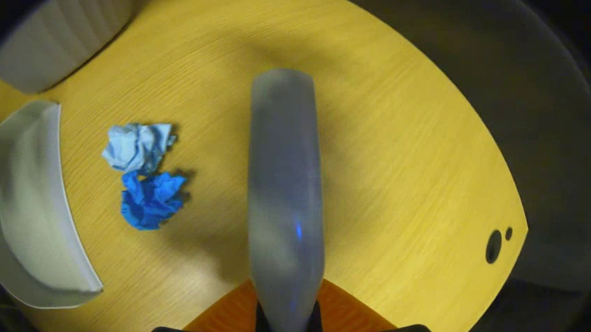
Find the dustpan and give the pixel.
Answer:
(22,211)

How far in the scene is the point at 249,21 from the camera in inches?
6.33

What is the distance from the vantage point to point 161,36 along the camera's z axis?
0.466 feet

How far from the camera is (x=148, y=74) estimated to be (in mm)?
138

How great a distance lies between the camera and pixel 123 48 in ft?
0.432

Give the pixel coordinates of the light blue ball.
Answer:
[137,146]

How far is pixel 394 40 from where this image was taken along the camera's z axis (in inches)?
7.49

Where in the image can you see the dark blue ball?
(150, 200)

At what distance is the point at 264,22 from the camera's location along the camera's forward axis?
0.537 feet

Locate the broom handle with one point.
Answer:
(285, 197)

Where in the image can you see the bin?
(65, 28)

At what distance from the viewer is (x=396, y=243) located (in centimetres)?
15.4
